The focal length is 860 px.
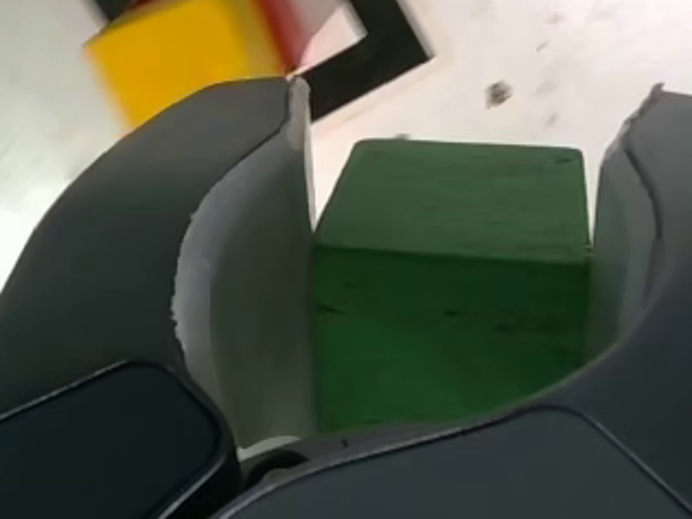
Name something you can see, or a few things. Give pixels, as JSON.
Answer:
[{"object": "green cube", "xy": [450, 274]}]

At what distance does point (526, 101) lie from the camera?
0.304 m

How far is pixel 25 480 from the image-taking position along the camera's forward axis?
66 millimetres

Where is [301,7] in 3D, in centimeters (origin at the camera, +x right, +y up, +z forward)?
(-1.6, 8.8, 29.2)

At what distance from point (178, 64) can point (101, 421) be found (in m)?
0.166

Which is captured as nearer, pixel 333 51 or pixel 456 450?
pixel 456 450

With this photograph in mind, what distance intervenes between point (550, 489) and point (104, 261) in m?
0.047

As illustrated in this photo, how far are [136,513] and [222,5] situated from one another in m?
0.173

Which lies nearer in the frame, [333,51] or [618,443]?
[618,443]

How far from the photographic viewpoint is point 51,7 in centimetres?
29.4

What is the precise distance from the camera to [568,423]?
6.3 cm

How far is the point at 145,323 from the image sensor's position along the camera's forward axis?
77 mm

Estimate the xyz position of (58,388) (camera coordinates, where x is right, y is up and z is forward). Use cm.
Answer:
(-2.4, -1.1, 7.3)

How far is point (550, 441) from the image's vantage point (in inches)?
2.44

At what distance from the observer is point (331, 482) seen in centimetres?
6.1

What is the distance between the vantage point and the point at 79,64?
303mm
